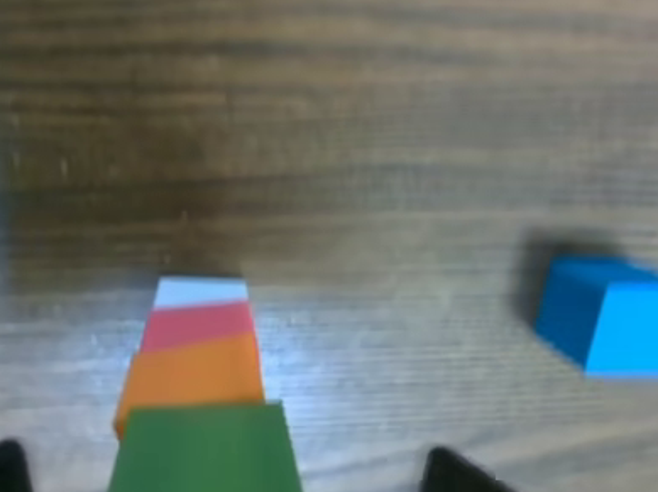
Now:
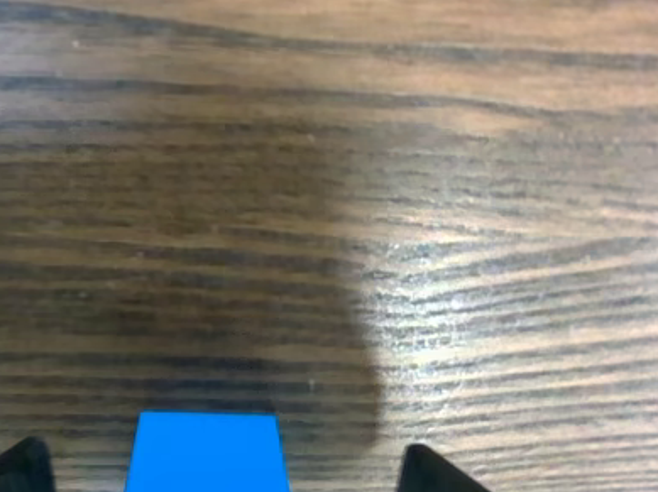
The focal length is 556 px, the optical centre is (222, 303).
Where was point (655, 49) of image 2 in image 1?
out of view
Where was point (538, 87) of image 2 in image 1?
out of view
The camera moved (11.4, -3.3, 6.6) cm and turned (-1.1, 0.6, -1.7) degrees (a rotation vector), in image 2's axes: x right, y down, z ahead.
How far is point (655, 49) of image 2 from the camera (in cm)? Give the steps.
Match in image 1: out of view, so can't triangulate
Depth by eye ~ 8.4 cm
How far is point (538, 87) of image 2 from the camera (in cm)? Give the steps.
Match in image 1: out of view, so can't triangulate
Depth by eye ~ 8.5 cm
